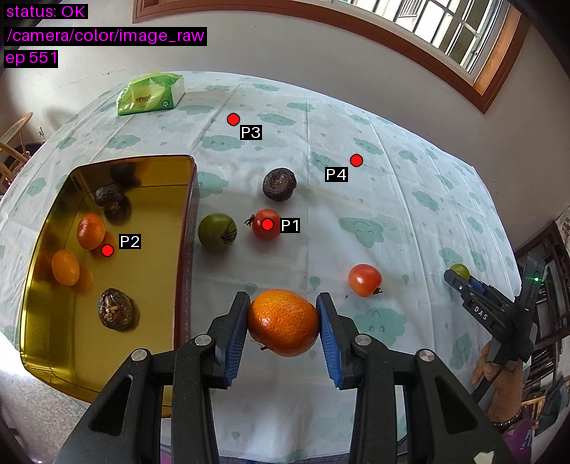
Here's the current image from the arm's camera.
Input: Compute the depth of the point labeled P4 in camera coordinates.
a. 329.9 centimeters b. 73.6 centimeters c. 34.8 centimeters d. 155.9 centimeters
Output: c
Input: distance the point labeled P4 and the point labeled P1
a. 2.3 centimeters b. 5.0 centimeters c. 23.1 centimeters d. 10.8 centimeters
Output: c
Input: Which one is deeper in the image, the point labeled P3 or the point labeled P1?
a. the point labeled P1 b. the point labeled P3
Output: b
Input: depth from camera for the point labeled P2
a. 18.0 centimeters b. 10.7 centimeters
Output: a
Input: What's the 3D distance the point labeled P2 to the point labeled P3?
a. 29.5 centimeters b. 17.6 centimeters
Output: a
